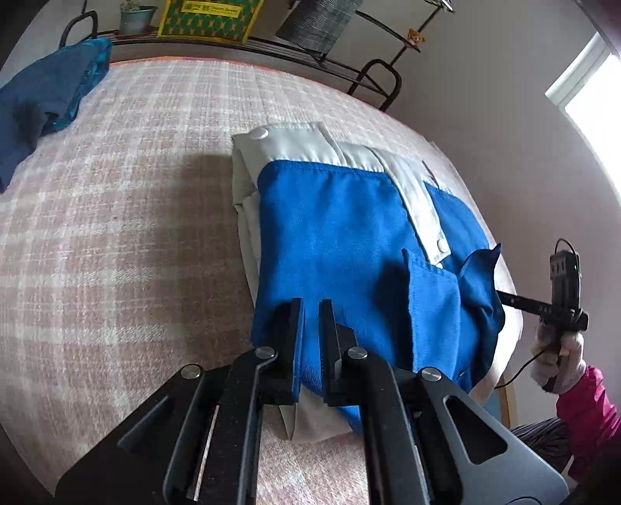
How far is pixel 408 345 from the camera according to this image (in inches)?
5.33

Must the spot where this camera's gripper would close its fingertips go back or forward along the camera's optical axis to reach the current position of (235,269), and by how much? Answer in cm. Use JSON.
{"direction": "forward", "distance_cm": 3.4}

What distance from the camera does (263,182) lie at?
15.4 centimetres

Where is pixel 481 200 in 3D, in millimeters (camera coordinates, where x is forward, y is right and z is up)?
(968, 853, 232)

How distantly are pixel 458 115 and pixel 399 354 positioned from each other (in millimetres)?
1376

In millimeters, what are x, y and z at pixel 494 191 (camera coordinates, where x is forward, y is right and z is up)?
(894, 894, 267)

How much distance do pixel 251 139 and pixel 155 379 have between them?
0.186 m

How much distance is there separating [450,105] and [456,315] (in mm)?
1370

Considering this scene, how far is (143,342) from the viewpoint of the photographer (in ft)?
0.374

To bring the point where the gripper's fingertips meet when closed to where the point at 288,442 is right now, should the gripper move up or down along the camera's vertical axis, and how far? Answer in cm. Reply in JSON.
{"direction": "down", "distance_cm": 9.5}

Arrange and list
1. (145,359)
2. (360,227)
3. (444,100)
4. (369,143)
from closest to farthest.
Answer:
1. (145,359)
2. (360,227)
3. (369,143)
4. (444,100)

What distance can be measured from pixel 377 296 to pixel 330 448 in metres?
0.119

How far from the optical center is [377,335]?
133 millimetres

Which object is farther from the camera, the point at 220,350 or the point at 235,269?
the point at 235,269

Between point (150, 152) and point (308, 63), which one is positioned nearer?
point (150, 152)

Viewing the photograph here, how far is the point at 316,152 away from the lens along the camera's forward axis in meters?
0.182

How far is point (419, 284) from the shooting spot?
0.503 feet

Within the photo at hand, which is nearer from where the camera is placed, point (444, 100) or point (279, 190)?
point (279, 190)

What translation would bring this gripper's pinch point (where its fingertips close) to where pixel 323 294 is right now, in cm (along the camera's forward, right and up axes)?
(0.2, 0.7, 0.8)

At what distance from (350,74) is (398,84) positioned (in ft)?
1.221

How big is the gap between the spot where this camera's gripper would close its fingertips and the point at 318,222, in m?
0.055

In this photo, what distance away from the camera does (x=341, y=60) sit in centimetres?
112.5

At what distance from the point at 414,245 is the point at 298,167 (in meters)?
0.108

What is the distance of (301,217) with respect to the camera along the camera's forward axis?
0.147m

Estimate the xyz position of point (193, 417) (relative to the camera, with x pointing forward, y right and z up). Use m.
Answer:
(0.049, -0.033, -0.048)

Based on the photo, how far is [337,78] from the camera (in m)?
1.200

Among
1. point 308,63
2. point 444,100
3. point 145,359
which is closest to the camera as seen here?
point 145,359
